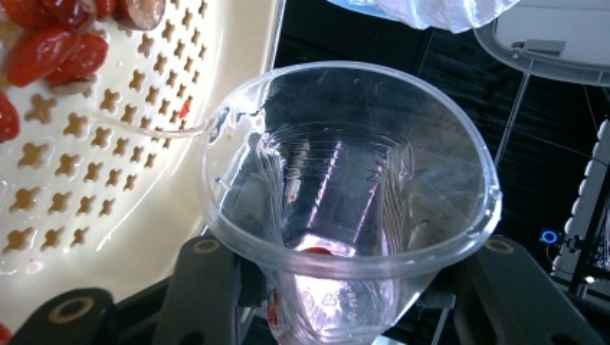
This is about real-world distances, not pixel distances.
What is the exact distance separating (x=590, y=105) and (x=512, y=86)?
0.559 meters

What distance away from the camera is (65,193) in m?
0.087

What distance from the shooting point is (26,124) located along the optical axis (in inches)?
2.66

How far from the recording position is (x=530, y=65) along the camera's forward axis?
0.250 meters

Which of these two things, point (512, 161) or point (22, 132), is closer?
point (22, 132)

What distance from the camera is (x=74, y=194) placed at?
0.295 ft

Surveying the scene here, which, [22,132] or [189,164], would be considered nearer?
[22,132]

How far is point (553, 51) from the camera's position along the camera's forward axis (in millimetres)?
244

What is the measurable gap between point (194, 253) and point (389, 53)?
67.75 inches

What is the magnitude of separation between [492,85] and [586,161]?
854mm

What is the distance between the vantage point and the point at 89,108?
83 millimetres

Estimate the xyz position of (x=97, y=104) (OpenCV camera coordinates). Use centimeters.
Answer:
(-5.7, -1.9, 8.6)

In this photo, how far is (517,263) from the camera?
0.064 meters

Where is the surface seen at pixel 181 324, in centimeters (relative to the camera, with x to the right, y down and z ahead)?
(-2.0, 2.5, 5.1)

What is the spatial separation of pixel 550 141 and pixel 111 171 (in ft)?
8.534

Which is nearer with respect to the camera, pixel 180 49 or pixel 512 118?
pixel 180 49

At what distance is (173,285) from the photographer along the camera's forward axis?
6.0 cm

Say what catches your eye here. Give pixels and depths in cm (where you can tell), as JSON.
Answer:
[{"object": "cream perforated strainer", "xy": [108, 178], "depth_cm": 10.3}, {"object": "clear plastic cup", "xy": [346, 189]}]
